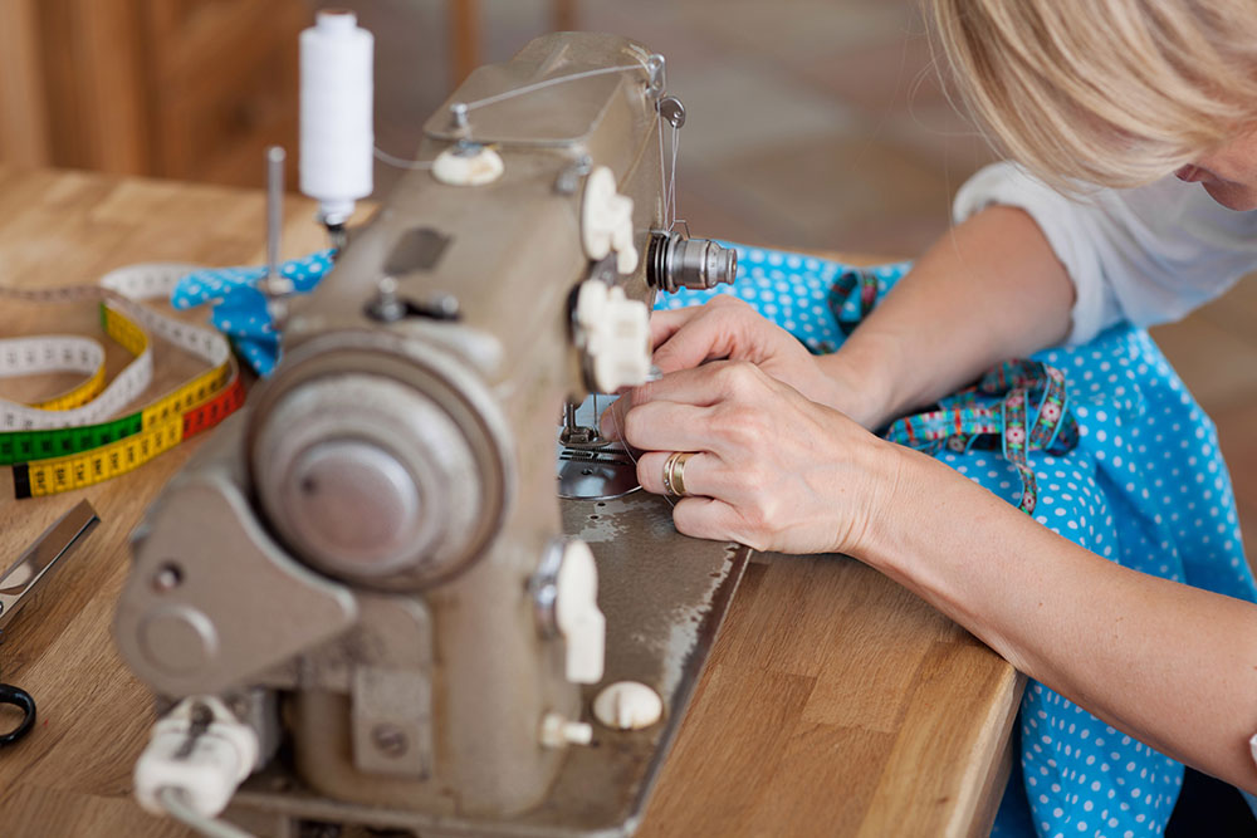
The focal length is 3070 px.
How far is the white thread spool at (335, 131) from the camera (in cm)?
128.8
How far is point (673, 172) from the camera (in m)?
1.53
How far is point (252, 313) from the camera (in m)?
1.68
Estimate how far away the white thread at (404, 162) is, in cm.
134.2
